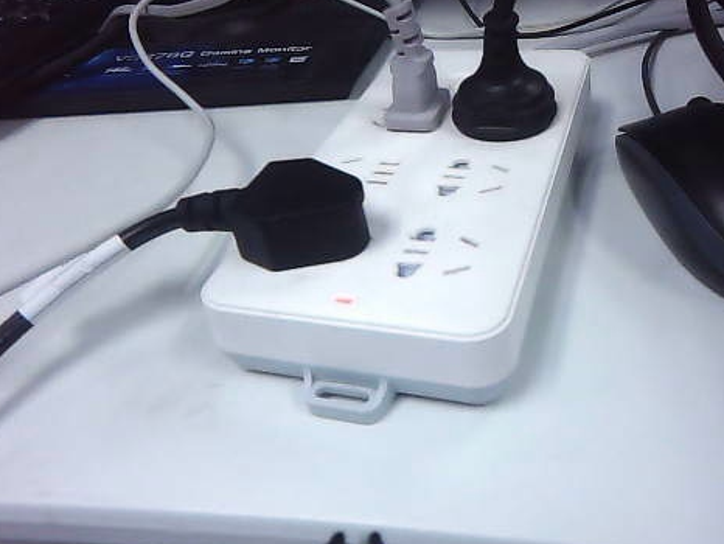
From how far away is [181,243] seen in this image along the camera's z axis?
283 mm

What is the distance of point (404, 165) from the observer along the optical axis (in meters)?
0.247

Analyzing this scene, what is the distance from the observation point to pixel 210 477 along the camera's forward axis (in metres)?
0.193

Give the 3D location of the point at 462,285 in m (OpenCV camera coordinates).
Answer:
(0.028, 0.004, 0.193)

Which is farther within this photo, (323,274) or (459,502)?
(323,274)

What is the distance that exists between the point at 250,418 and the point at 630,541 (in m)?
0.106

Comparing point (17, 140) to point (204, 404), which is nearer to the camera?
point (204, 404)

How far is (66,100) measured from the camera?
0.390m

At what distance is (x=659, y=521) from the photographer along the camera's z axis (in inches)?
6.38

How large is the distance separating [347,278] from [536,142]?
9.3cm

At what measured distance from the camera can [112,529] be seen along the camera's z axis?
7.67 inches

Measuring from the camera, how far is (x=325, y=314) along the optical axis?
0.193 meters

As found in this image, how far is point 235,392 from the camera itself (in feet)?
0.706

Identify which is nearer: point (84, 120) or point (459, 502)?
point (459, 502)

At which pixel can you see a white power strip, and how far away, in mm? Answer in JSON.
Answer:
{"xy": [412, 249], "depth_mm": 208}

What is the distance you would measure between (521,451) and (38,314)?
150mm

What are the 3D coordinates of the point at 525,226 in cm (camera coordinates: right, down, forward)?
(4.9, -1.4, 20.9)

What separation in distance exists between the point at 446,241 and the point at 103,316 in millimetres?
124
